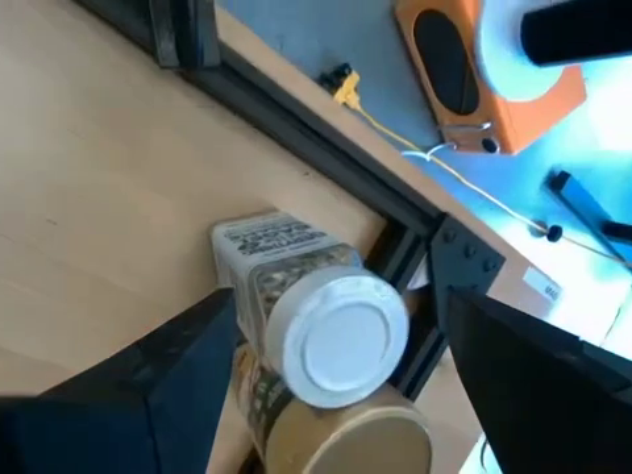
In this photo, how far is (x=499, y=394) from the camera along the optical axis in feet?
0.275

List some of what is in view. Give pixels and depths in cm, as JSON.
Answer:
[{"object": "white-topped jar", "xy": [337, 335], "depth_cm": 13.0}, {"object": "tan-topped jar", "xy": [346, 435], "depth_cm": 13.7}]

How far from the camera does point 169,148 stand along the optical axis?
0.654 feet

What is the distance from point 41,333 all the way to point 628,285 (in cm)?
213.9

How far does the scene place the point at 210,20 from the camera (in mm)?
169

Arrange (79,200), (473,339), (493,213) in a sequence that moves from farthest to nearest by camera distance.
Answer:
(493,213)
(79,200)
(473,339)

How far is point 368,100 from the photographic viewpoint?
3.655 feet

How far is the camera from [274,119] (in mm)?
199

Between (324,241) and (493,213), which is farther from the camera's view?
(493,213)

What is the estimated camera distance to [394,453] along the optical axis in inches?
5.89

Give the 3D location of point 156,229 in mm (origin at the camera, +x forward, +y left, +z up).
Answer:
(205, 78, 4)

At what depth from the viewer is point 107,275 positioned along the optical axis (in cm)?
20.0

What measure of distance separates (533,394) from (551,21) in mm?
1047

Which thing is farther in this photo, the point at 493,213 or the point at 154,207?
the point at 493,213

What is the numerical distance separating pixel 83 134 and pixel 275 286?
0.385ft

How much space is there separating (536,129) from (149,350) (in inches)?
48.41

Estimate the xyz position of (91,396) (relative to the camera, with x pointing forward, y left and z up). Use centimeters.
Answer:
(5.6, 3.0, -2.1)

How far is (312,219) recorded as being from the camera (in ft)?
0.779
